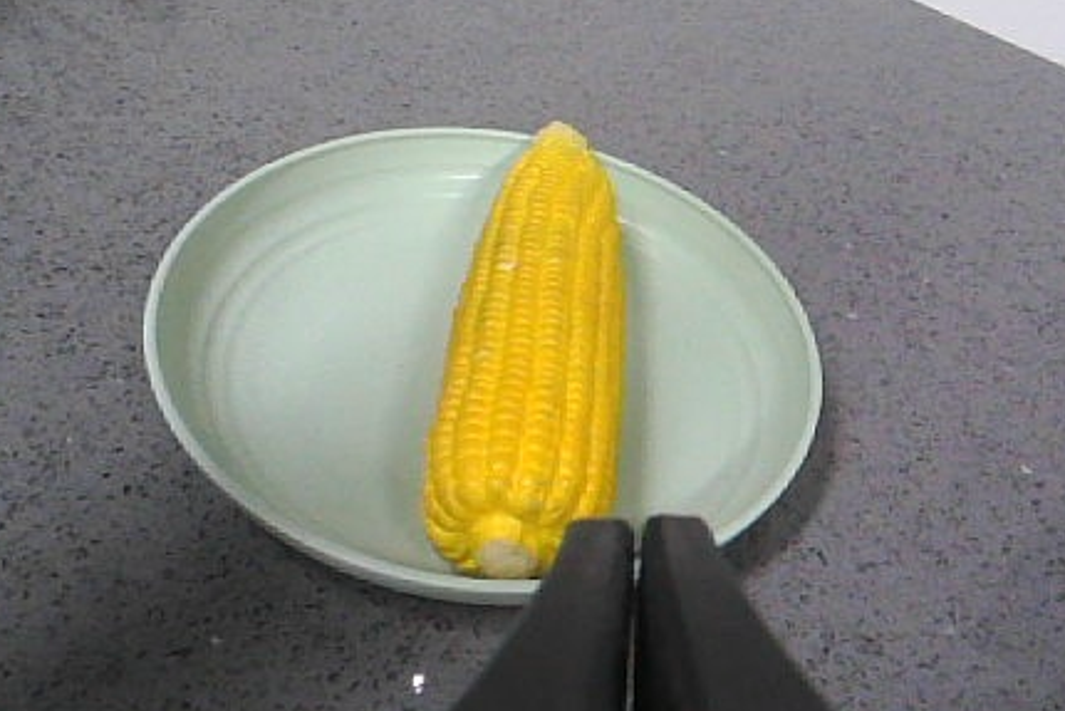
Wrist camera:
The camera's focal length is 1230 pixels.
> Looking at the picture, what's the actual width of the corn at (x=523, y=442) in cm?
5
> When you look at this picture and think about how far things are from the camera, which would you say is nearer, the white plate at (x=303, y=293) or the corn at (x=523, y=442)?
corn
